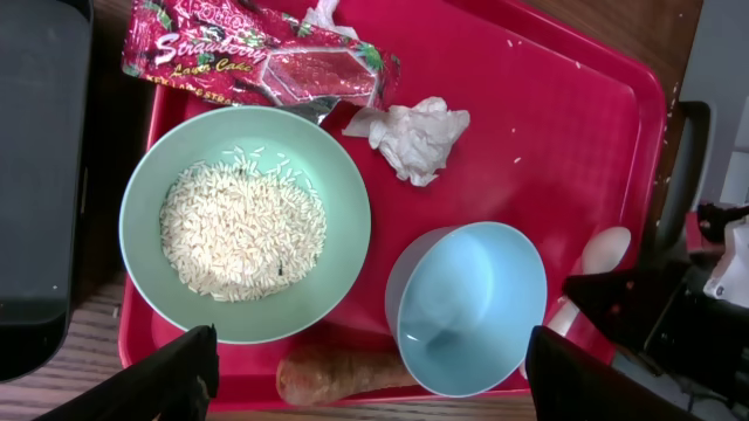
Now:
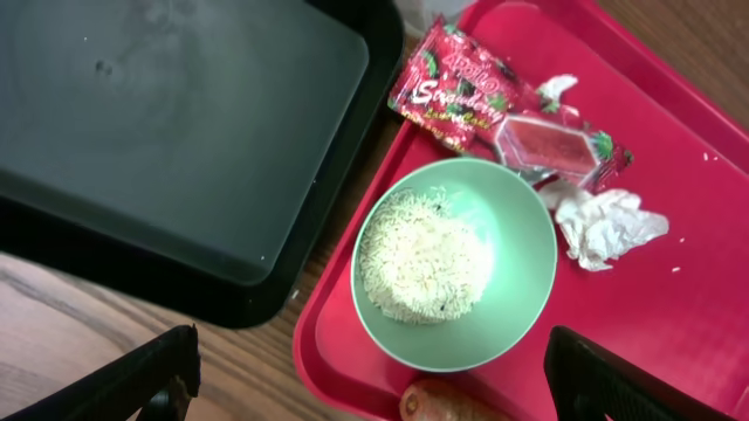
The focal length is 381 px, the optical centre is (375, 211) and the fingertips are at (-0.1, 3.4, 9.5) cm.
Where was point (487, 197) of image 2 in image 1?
[287, 144]
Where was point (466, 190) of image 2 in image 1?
[266, 143]
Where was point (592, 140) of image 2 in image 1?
[359, 54]
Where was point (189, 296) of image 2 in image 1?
out of view
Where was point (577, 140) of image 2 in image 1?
[345, 58]
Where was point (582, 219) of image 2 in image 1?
[395, 137]
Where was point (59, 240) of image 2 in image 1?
out of view
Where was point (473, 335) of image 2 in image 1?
[325, 286]
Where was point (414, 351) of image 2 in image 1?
[268, 324]
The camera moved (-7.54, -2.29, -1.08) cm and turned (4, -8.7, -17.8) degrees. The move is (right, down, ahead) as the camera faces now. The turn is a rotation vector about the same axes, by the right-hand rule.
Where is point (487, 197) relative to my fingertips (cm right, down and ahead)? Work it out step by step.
Match in image 1: (287, 144)
Lens distortion: small
Corrected for the turn = (287, 144) rotated by (-4, 8.7, 17.8) degrees = (366, 158)
Parallax in x = 366 - 487 = -121 px
Pixels from centre = 366 - 375 = -9 px
Depth = (focal length · move right - pixels from centre · move ahead) / parallax = (381 · (-7.54) - (-9) · (-1.08)) / (-121) = (-2872.74 - 9.72) / (-121) = -2882.46 / (-121) = 23.8 cm
Right of the camera = (x - centre x) · depth / focal length = (487 - 375) · 23.8 / 381 = 7.0 cm
Down from the camera = (y - centre y) · depth / focal length = (197 - 211) · 23.8 / 381 = -0.9 cm
Offset = (right, down, depth) - fingertips = (7.0, -0.9, 23.8) - (-0.1, 3.4, 9.5) = (7.1, -4.3, 14.3) cm
Between the fingers? no
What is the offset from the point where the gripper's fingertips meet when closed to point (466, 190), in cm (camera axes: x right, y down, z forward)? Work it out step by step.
Match in image 1: (266, 143)
Lens distortion: small
Corrected for the turn = (266, 143) rotated by (-4, 8.7, 17.8) degrees = (347, 151)
Parallax in x = 347 - 466 = -119 px
Pixels from centre = 347 - 375 = -28 px
Depth = (focal length · move right - pixels from centre · move ahead) / parallax = (381 · (-7.54) - (-28) · (-1.08)) / (-119) = (-2872.74 - 30.24) / (-119) = -2902.98 / (-119) = 24.4 cm
Right of the camera = (x - centre x) · depth / focal length = (466 - 375) · 24.4 / 381 = 5.8 cm
Down from the camera = (y - centre y) · depth / focal length = (190 - 211) · 24.4 / 381 = -1.3 cm
Offset = (right, down, depth) - fingertips = (5.8, -1.3, 24.4) - (-0.1, 3.4, 9.5) = (5.9, -4.7, 14.9) cm
Between the fingers? no
